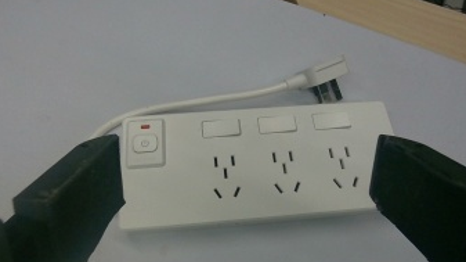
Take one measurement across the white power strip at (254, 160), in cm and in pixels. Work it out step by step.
Actual size ≈ 8.3 cm
Edge pixels: (250, 109), (259, 218)
Size in pixels = √((259 − 250)² + (218 − 109)²) = 109 px
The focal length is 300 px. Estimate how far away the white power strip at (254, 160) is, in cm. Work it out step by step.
Depth = focal length × actual size / size in pixels = 300 × 8.3 / 109 = 22.8 cm
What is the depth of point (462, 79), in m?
0.282
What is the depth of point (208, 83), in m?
0.277
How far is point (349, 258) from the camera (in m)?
0.221
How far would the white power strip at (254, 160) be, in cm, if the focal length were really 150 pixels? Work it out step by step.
Depth = focal length × actual size / size in pixels = 150 × 8.3 / 109 = 11.4 cm
